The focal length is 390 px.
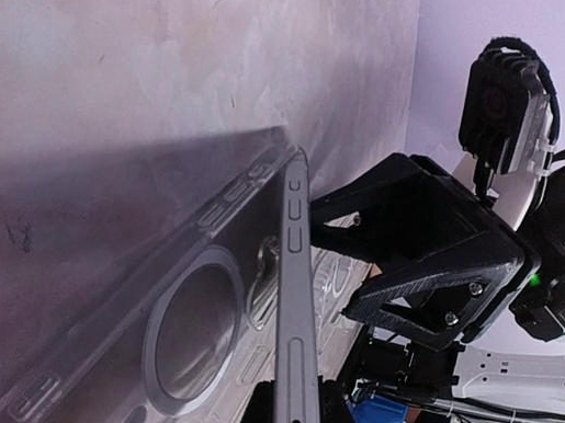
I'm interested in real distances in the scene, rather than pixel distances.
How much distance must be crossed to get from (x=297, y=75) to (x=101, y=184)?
0.104m

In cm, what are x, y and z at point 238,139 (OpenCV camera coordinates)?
(-1.4, -2.3, 12.3)

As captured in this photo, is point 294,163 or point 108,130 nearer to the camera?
point 108,130

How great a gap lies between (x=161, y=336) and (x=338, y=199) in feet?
0.357

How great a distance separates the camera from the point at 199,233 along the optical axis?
0.112 metres

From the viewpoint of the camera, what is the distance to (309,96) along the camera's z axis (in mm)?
171

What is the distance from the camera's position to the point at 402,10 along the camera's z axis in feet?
1.154

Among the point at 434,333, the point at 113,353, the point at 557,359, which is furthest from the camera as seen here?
the point at 557,359

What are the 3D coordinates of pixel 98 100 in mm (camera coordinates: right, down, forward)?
(-37, -22, 69)

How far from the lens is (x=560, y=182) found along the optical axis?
0.208 metres

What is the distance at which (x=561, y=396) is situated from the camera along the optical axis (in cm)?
36.6

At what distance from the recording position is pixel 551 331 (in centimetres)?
23.8

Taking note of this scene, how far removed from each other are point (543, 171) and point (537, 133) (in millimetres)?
22

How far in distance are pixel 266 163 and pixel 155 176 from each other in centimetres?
5.9

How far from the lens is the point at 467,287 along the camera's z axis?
16.0 centimetres

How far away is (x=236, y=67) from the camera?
11.2 cm

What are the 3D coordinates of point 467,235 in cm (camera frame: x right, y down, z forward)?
(9.1, 1.2, 17.6)

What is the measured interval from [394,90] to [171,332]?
1.147ft

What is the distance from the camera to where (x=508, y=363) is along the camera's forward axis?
16.82 inches

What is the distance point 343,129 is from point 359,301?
0.405 ft

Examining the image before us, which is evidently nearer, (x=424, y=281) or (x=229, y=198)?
(x=229, y=198)

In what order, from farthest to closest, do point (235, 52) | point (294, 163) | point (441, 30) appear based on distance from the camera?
point (441, 30) > point (294, 163) > point (235, 52)
